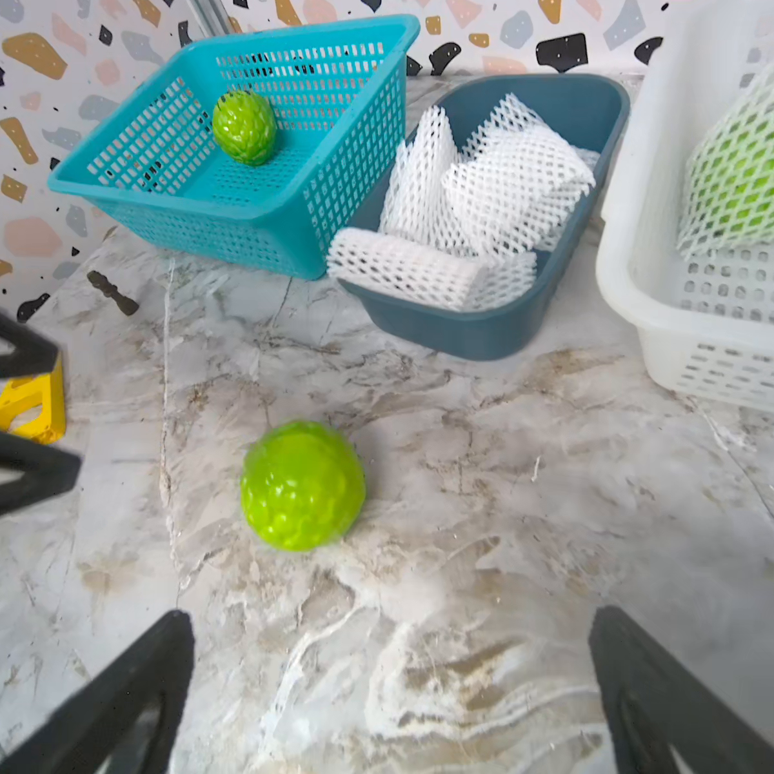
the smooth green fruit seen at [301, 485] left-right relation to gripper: Left.
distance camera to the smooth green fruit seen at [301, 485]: 24.0 centimeters.
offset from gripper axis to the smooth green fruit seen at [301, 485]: Left 5.3 centimeters / down 6.6 centimeters.
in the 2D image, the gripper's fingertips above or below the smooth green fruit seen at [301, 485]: Below.
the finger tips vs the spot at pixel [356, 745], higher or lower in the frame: Higher.
